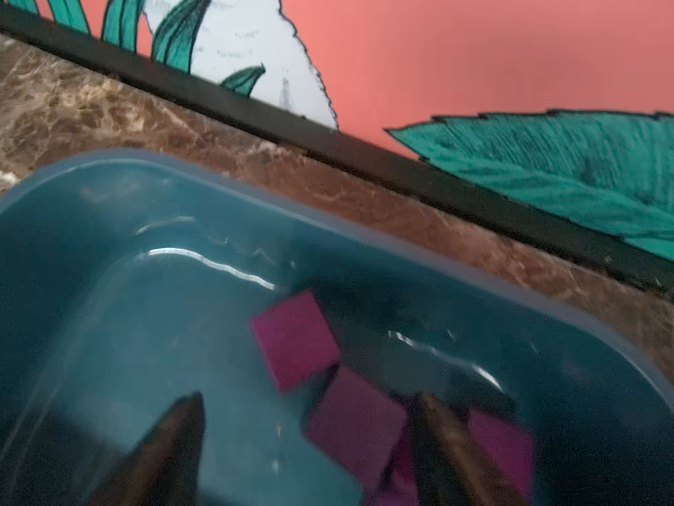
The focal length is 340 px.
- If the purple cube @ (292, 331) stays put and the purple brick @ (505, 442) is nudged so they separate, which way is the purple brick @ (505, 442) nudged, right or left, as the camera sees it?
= right
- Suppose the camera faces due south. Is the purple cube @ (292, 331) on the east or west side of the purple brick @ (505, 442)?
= east
